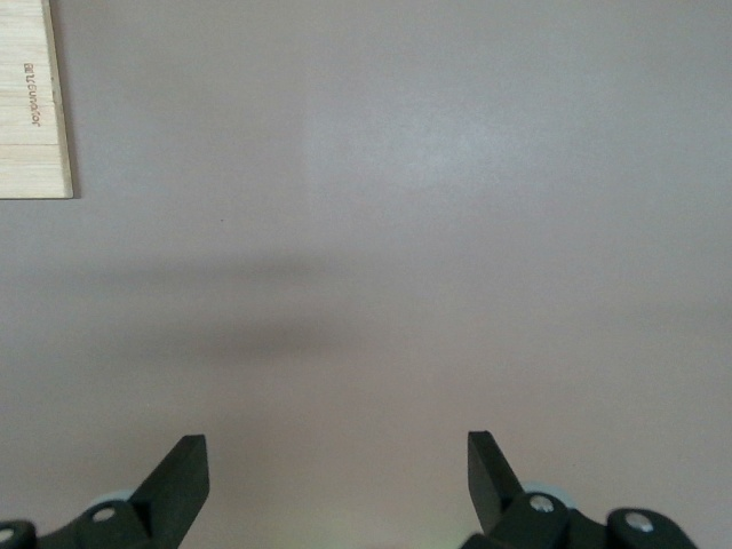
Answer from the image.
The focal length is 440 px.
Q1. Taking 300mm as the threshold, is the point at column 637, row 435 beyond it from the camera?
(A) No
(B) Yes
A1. B

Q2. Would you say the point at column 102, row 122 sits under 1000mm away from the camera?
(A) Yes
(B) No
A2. A

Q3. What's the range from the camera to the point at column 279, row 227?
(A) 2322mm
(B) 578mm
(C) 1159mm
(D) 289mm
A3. B

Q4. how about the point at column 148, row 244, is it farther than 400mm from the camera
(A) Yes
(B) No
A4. A

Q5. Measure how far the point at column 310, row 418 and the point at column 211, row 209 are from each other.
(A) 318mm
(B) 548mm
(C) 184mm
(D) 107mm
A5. A

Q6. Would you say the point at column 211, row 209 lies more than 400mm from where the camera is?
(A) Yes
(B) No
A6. A

